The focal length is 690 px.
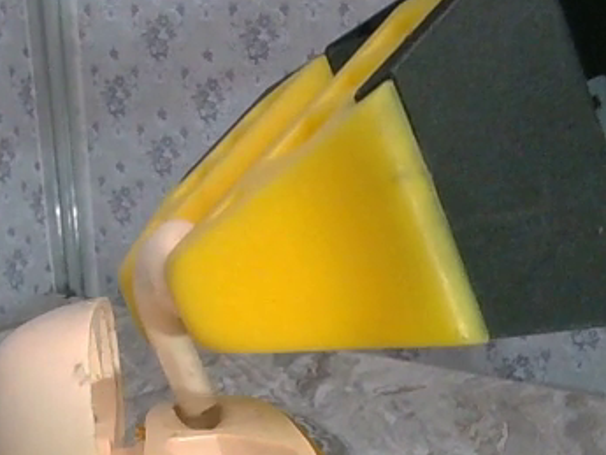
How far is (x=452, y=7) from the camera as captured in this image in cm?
8.4

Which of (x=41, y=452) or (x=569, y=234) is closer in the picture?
(x=41, y=452)

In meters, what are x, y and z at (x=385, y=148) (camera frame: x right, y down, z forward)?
(0.009, -0.009, 0.080)

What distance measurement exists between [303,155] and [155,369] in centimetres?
57.6

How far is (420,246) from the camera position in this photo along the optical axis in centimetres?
8.2

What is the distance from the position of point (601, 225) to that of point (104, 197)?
787 mm

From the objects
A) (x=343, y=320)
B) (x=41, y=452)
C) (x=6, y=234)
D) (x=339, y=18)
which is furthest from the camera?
(x=6, y=234)

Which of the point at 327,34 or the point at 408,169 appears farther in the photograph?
the point at 327,34

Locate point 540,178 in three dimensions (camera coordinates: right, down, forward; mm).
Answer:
(28, -6, 87)

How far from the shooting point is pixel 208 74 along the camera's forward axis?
2.437ft

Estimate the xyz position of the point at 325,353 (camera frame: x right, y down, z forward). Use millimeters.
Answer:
(22, 124, 676)

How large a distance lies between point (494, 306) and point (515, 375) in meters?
0.686

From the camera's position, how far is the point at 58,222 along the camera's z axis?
82.6 centimetres

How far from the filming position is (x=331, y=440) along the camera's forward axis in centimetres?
53.9

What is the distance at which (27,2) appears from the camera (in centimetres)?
75.3

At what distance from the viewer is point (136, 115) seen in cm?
78.2

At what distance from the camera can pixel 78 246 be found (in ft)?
2.757

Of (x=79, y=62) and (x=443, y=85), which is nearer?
(x=443, y=85)

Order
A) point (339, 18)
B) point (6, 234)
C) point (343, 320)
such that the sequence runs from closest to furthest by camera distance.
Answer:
point (343, 320)
point (339, 18)
point (6, 234)

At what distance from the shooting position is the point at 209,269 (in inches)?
3.18

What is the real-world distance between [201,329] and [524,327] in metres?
0.039

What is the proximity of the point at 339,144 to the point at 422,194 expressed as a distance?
11 mm
